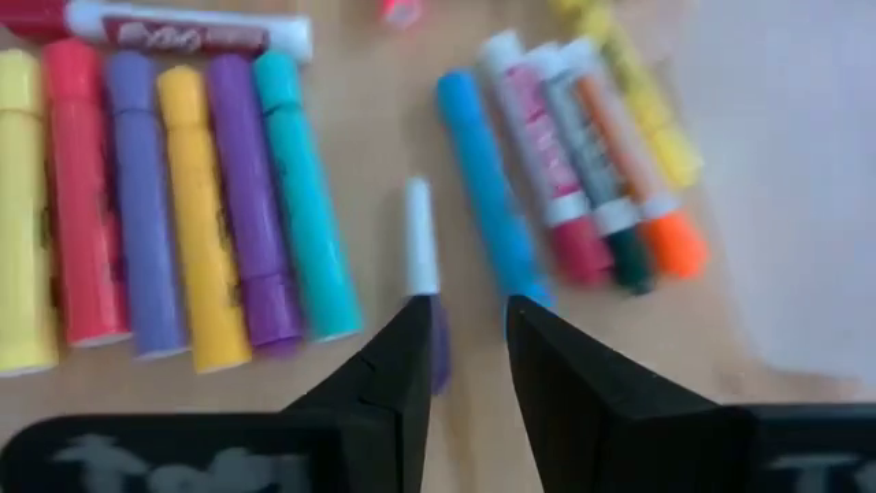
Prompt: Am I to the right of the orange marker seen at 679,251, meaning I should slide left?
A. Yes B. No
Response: B.

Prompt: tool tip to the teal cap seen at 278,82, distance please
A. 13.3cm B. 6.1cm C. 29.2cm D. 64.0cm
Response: A.

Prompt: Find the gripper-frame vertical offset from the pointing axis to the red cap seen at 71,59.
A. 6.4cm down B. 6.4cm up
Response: B.

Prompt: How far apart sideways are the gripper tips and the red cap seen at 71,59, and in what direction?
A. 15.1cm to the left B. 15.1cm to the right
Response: A.

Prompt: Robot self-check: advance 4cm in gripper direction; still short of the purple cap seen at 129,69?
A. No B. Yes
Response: B.

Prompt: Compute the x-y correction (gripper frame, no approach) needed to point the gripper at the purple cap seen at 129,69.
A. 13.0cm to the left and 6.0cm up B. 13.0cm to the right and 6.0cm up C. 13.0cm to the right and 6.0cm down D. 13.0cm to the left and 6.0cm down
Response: A.

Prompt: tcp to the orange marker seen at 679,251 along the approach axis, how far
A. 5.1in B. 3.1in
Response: B.

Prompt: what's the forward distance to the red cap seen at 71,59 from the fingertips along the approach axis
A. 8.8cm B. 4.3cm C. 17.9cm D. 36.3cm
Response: A.

